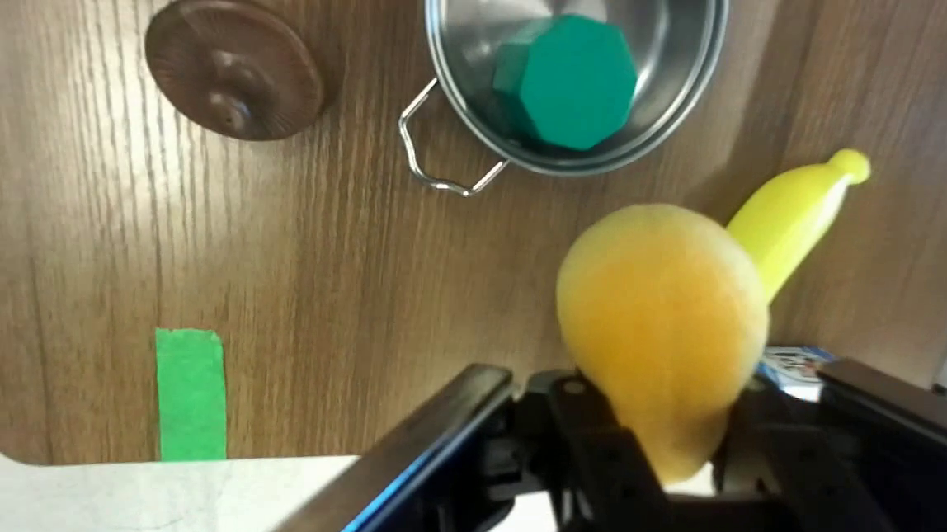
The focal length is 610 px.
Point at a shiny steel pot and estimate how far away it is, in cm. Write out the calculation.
Position in the image: (672, 27)
Opposite edges: (416, 98), (699, 98)
Span in the image = 699 - 416 = 283 px
Physical span ≈ 9.6 cm
Depth = focal length * physical span / span in the image = 610 * 9.6 / 283 = 20.7 cm
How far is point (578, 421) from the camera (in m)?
0.115
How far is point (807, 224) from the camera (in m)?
0.246
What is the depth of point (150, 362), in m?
0.222
